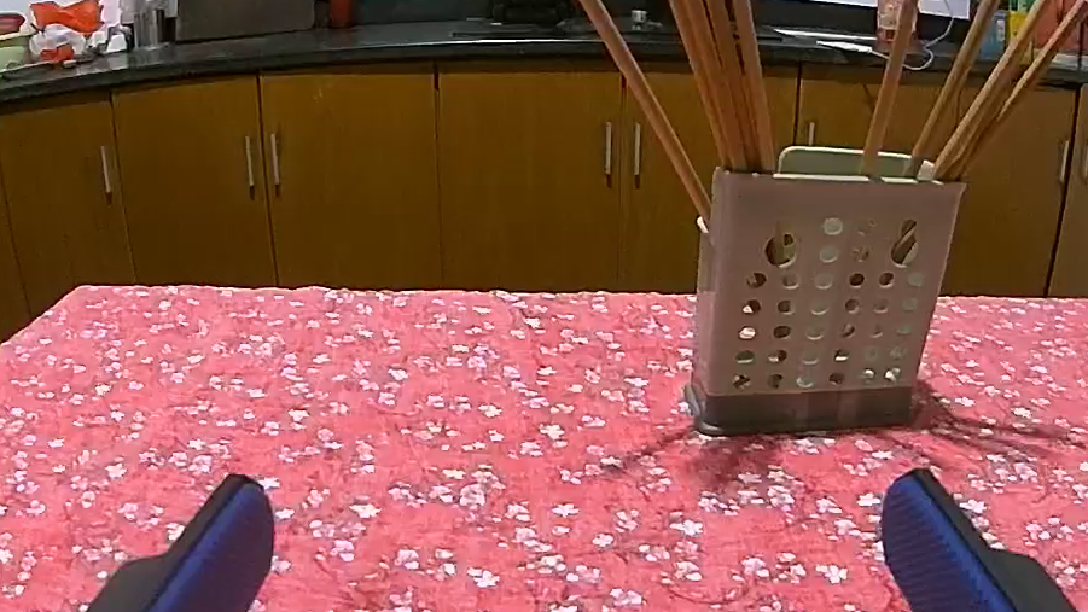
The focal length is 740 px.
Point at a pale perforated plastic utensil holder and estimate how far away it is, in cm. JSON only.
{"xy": [821, 266], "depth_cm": 35.2}
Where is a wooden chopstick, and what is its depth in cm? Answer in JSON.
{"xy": [627, 58], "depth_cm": 30.4}
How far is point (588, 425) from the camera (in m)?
0.39
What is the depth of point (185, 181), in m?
1.44
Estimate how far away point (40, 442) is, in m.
0.33
